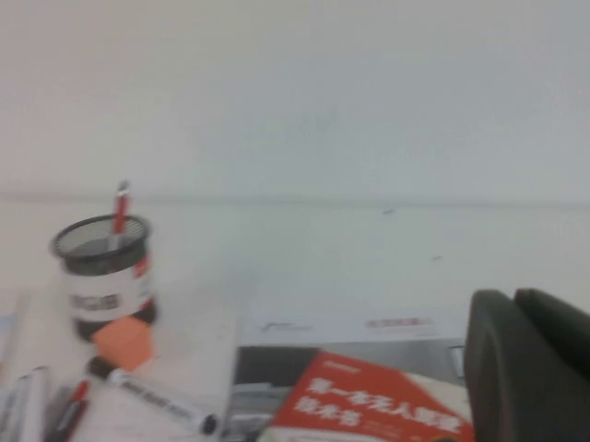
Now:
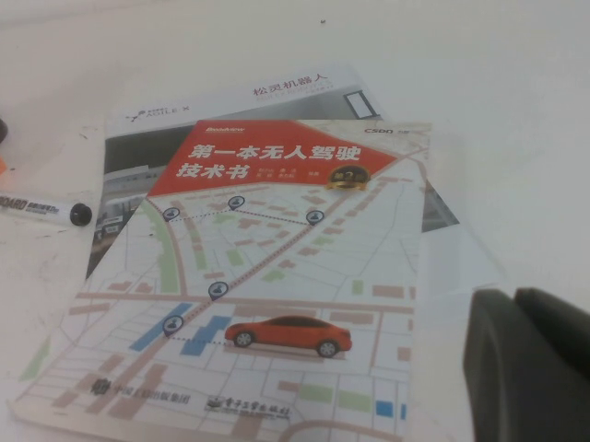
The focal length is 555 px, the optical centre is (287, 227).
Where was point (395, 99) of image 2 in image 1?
hidden
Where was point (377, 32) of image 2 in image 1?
[483, 283]
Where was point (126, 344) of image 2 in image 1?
out of view
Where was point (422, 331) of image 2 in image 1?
out of view
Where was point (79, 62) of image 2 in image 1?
[222, 256]
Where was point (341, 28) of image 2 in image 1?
[450, 270]
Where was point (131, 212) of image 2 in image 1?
[252, 434]
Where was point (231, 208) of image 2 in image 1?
out of view
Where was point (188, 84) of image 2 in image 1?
[311, 301]
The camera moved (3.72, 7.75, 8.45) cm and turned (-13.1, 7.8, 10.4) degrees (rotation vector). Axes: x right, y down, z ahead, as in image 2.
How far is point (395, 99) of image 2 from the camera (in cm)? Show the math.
In image 1: hidden, so can't triangulate
Depth ≈ 44.6 cm
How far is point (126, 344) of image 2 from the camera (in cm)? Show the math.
In image 1: out of view, so can't triangulate
Depth ≈ 28.1 cm
